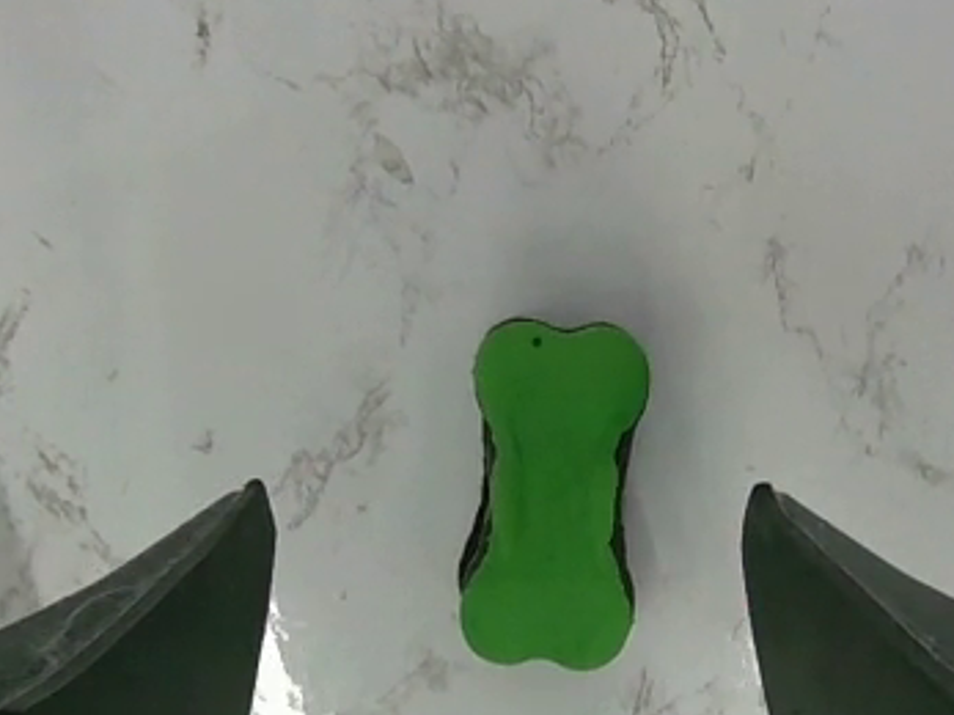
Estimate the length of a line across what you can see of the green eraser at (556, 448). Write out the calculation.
Physical size ≈ 7.0 cm
Opposite edges: (542, 658), (564, 332)
Size in pixels = √((564 − 542)² + (658 − 332)²) = 327 px
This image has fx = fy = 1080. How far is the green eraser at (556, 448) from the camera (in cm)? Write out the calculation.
Distance = focal length × physical size / size in pixels = 1080 × 7.0 / 327 = 23.1 cm
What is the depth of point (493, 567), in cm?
22.9
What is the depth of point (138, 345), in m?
0.258
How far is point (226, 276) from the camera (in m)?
0.256
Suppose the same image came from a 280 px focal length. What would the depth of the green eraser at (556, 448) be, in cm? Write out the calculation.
Distance = focal length × physical size / size in pixels = 280 × 7.0 / 327 = 6.0 cm
